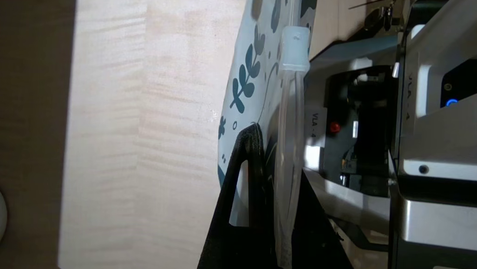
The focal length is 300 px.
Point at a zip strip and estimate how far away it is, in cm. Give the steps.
Location: (284, 168)
Edge pixels: (283, 268), (296, 26)
Size in the image = sqrt((296 - 283)^2 + (268 - 26)^2) = 242 px
Actual size: about 5.8 cm
Distance = focal length * actual size / size in the image = 300 * 5.8 / 242 = 7.2 cm
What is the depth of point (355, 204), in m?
0.782
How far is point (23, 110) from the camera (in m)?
0.321
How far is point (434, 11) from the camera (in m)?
0.402
